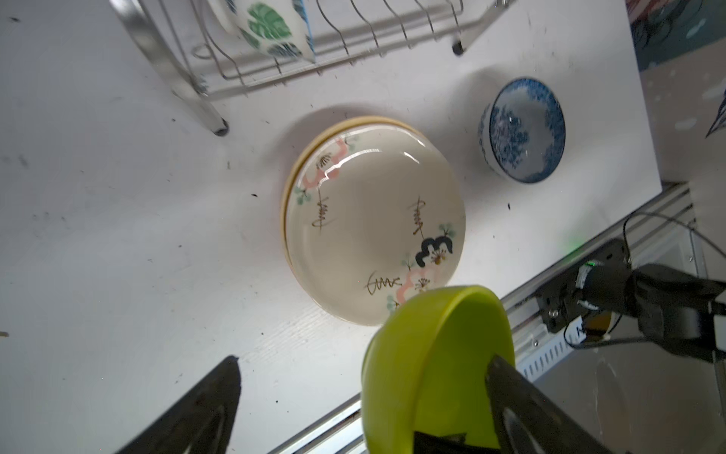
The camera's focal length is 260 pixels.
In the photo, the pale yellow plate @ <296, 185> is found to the left of the gripper.
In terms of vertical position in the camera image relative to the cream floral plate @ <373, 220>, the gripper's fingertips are further down.
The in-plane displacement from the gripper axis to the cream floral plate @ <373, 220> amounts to 0.7 inches to the right and 1.5 inches down.
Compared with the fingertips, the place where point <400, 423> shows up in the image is lower.
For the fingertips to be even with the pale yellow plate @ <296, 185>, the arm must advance 6.8 inches.
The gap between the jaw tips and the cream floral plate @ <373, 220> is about 7.8 inches.
